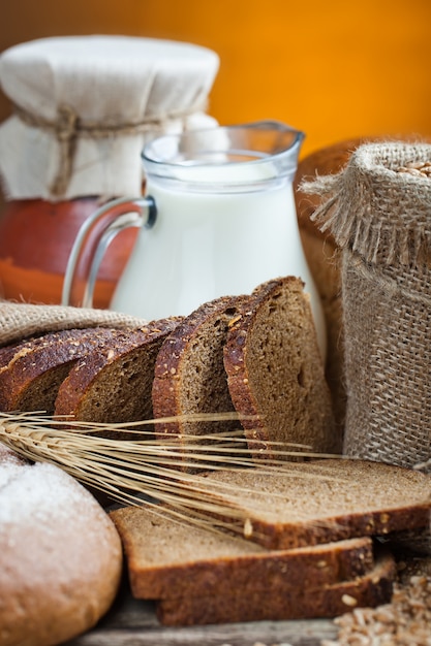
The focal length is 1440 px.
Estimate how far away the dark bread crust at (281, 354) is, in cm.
78.0
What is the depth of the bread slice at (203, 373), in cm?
74.5
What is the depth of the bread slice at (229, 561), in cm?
66.0
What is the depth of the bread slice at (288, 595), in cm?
66.3
